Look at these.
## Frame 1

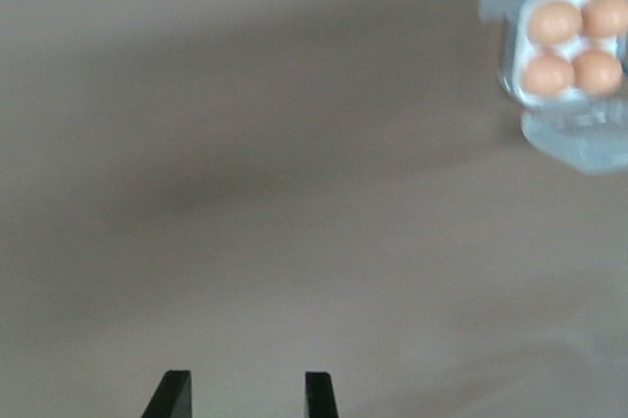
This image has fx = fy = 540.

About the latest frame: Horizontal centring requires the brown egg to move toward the left.
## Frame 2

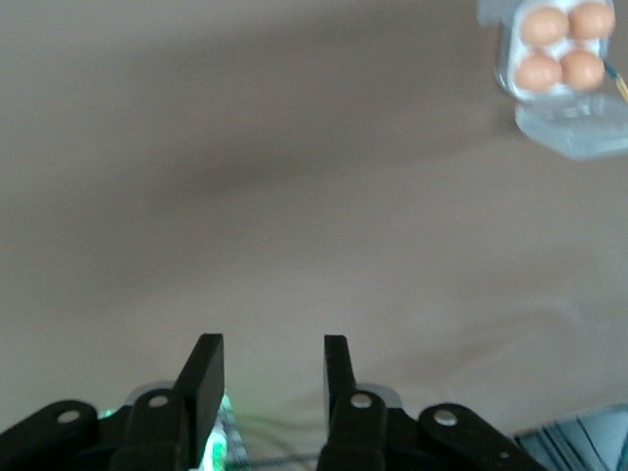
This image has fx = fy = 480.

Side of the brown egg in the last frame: right.
